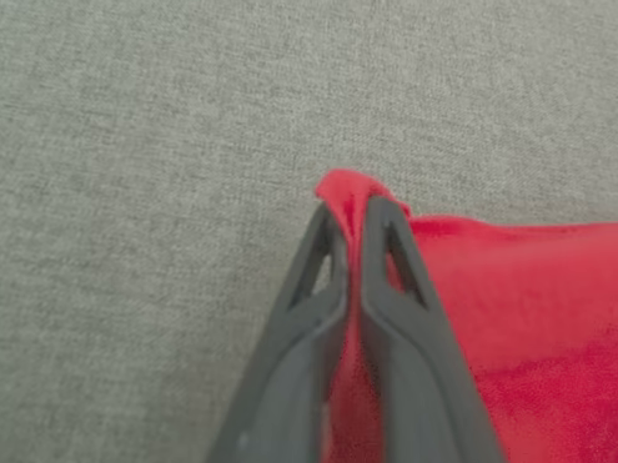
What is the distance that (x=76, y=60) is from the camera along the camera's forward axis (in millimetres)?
145

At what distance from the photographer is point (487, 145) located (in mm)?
161

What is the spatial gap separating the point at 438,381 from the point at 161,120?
0.323 feet

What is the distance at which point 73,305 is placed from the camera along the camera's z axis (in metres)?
0.12

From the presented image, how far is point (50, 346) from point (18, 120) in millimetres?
52

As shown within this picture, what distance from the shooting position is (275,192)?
0.14 metres

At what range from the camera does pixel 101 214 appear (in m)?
0.13

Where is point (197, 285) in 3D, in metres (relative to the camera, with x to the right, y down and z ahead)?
(-0.023, 0.011, 0.126)

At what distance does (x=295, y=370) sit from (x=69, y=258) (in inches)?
2.74

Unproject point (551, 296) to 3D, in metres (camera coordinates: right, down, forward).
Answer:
(0.054, 0.014, 0.134)

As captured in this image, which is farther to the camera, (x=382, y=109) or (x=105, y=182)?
(x=382, y=109)

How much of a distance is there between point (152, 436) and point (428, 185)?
0.08 metres

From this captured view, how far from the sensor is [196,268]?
0.13 meters

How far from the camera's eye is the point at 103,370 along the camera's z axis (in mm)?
115

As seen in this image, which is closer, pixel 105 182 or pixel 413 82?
pixel 105 182

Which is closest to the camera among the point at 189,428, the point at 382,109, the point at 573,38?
the point at 189,428

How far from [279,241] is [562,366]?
6.7 centimetres

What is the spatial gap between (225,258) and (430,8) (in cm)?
11.2

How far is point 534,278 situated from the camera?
0.13 m

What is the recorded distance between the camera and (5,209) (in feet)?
0.41

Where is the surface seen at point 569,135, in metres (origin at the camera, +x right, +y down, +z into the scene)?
(0.076, -0.028, 0.171)

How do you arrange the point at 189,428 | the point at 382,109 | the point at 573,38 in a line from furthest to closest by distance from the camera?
1. the point at 573,38
2. the point at 382,109
3. the point at 189,428
